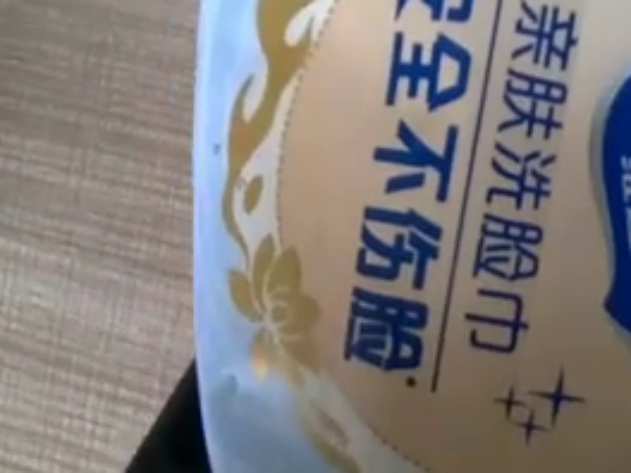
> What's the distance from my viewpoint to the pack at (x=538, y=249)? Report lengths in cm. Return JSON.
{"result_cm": 6.1}
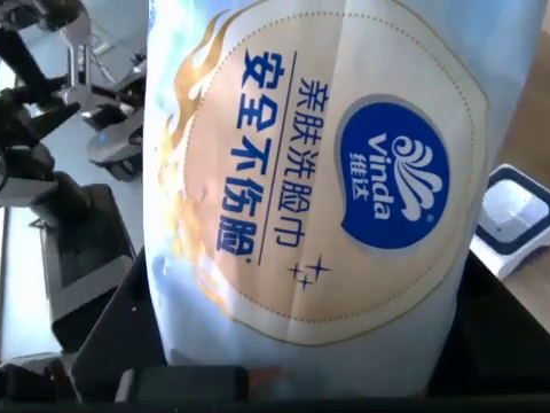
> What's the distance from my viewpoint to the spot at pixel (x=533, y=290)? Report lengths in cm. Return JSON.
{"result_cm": 44.2}
